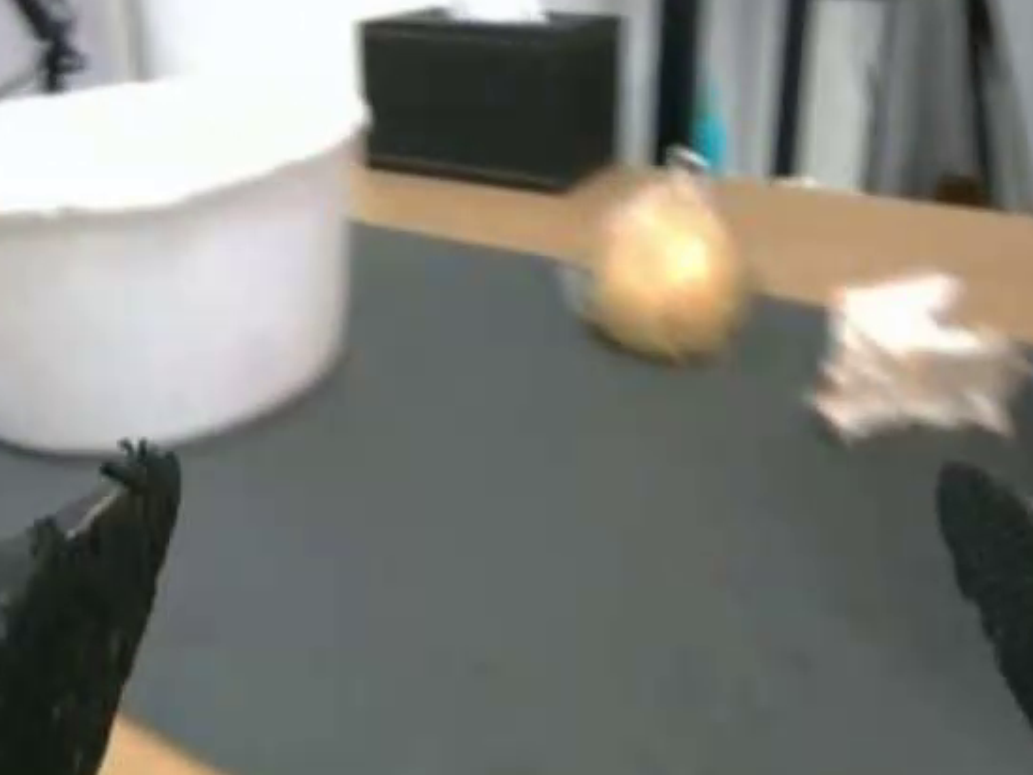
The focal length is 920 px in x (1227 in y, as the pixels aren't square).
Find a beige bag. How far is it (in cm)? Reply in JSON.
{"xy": [663, 273], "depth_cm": 45.7}
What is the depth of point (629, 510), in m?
0.367
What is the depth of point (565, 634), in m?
0.313
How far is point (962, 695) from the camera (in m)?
0.284
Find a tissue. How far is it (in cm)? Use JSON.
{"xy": [911, 360], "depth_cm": 41.4}
